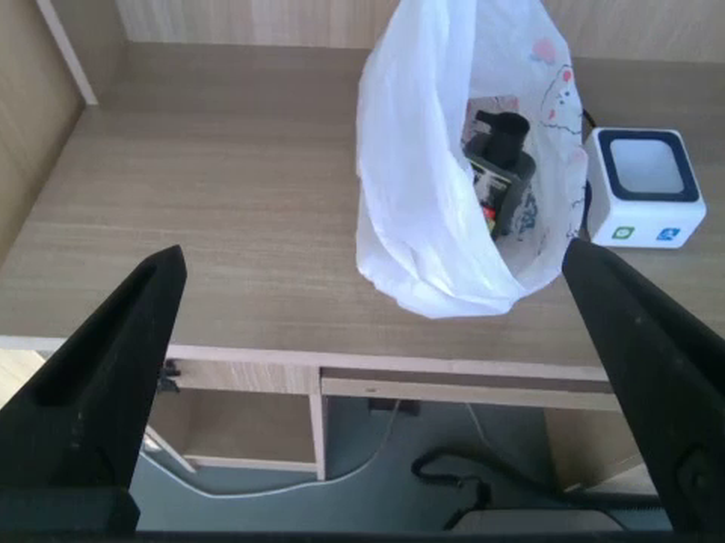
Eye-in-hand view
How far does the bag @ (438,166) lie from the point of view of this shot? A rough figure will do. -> Depth: 363 mm.
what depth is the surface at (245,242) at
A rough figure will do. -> Somewhere near 480 mm.
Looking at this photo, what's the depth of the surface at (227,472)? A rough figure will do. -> Somewhere near 984 mm.
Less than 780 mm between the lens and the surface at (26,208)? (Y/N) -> Y.
